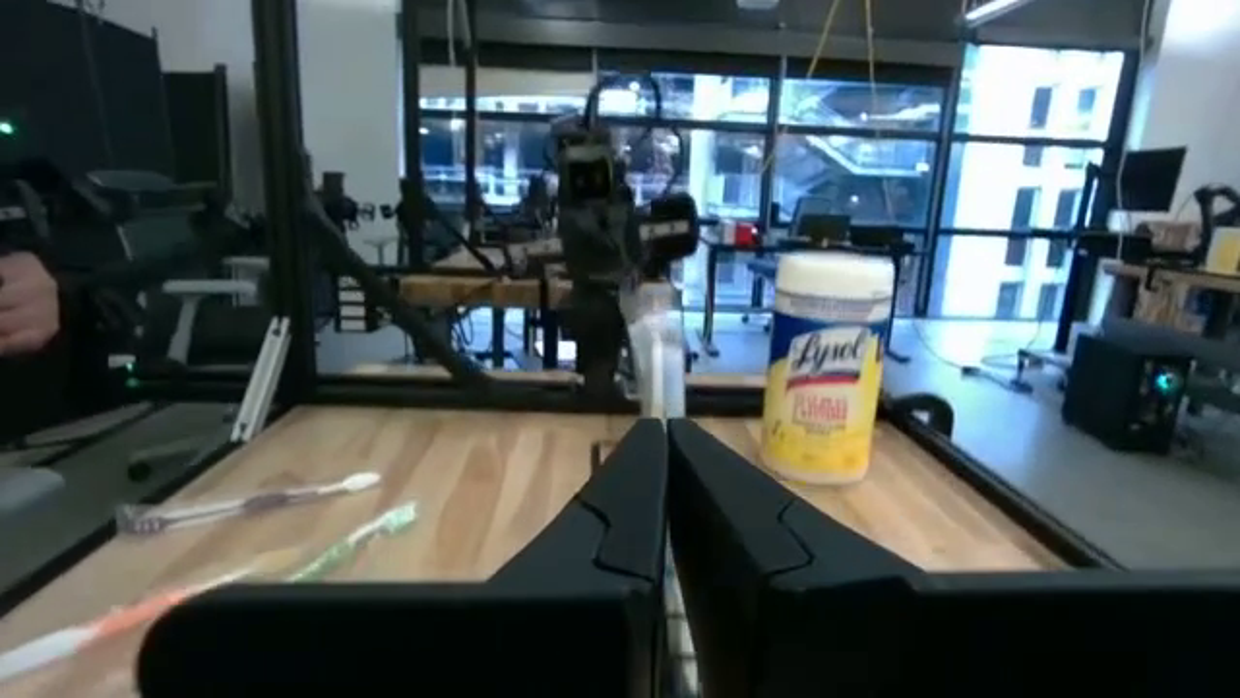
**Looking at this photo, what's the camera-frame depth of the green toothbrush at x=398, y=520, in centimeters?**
Close to 49 cm.

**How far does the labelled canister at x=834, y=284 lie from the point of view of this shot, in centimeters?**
Maybe 56 cm.

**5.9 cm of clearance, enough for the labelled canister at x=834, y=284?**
No

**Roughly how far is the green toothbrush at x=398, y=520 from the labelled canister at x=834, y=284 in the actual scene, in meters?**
Somewhere around 0.41 m.

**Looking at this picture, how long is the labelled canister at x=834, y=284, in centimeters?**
around 21 cm

